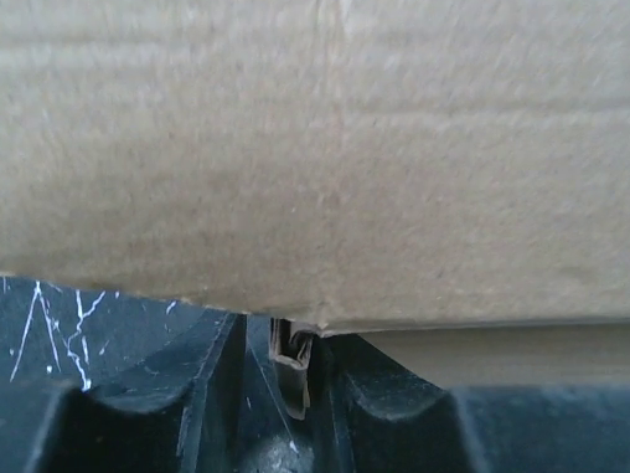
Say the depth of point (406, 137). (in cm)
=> 6.3
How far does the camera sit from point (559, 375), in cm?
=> 15.9
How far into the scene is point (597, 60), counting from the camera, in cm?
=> 6.3
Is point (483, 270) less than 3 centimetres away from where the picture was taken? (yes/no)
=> no
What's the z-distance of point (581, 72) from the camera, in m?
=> 0.063
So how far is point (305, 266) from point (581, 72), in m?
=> 0.043
